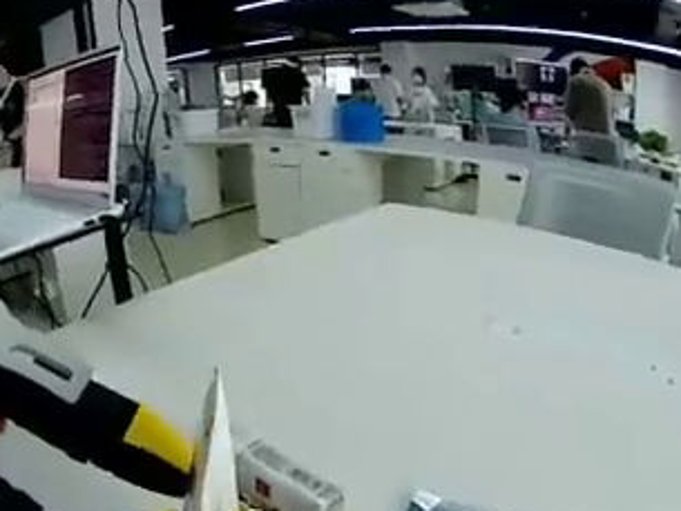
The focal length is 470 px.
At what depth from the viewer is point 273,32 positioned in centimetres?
540.3

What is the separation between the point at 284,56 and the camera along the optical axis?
555.8cm

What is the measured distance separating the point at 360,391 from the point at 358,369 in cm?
4.1

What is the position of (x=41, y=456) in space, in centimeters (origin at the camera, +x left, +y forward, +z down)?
(24.3, 30.8, 16.9)

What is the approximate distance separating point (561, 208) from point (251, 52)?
5.153 m

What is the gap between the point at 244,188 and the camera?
13.542 ft

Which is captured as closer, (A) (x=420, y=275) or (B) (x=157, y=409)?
(B) (x=157, y=409)

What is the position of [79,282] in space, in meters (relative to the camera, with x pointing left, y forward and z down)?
(1.168, 1.888, 0.106)

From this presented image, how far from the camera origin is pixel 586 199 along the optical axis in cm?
118.7

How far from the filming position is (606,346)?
1.756 feet

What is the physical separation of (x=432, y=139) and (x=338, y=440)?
324.8 cm

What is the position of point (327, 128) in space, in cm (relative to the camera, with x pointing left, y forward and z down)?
(5.9, 301.5, -82.8)

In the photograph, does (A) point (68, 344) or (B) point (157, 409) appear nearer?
(B) point (157, 409)

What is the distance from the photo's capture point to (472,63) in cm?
540.8

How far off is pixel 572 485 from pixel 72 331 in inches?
22.96

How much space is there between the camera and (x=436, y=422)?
0.398 metres

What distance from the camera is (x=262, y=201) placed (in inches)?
126.91

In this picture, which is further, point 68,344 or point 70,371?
point 68,344

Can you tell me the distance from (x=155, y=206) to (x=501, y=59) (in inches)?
175.84

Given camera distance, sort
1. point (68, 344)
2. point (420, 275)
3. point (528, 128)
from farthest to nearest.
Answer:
point (528, 128) > point (420, 275) > point (68, 344)

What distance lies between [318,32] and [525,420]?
5.894 metres

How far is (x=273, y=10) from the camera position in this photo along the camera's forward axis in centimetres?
526.2

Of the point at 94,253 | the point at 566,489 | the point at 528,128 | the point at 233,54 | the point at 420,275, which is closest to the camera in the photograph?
the point at 566,489
